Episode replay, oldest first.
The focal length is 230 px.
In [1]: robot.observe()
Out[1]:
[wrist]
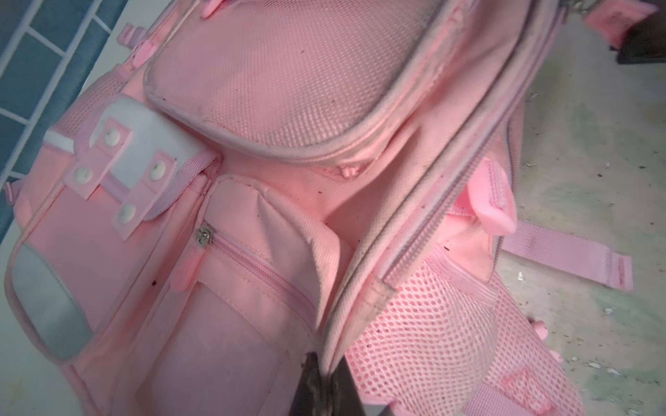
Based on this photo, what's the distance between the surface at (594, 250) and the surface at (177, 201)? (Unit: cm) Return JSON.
{"answer_cm": 31.5}
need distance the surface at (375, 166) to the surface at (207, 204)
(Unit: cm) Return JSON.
{"answer_cm": 10.6}
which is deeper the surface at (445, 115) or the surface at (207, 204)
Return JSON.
{"answer": "surface at (207, 204)"}
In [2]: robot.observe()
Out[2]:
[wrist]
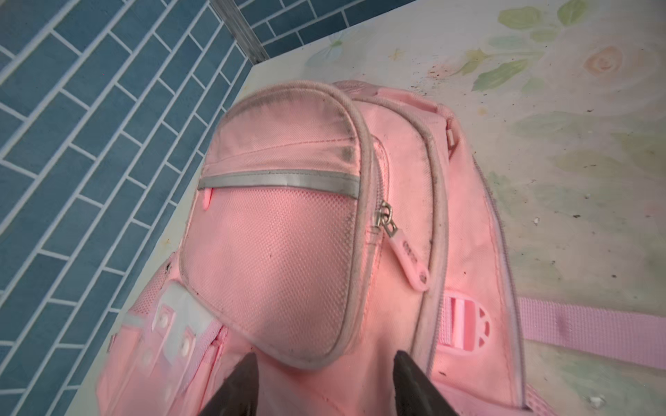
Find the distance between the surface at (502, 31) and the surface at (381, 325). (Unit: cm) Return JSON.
{"answer_cm": 35.3}
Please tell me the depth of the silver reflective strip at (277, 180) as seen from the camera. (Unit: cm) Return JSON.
{"answer_cm": 14.9}
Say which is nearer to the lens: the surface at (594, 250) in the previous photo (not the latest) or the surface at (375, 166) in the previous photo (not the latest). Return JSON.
{"answer": "surface at (375, 166) in the previous photo (not the latest)"}
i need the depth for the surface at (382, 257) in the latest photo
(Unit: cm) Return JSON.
{"answer_cm": 11.5}
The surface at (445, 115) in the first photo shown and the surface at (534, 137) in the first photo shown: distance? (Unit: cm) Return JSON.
{"answer_cm": 18.6}
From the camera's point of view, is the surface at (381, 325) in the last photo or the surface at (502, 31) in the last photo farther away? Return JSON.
{"answer": "surface at (502, 31) in the last photo"}
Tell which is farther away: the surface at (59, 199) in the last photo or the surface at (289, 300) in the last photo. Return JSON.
{"answer": "surface at (59, 199) in the last photo"}
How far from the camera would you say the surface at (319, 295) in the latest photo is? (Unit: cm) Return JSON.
{"answer_cm": 11.5}
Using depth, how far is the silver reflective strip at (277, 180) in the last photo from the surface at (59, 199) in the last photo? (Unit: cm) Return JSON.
{"answer_cm": 43.2}
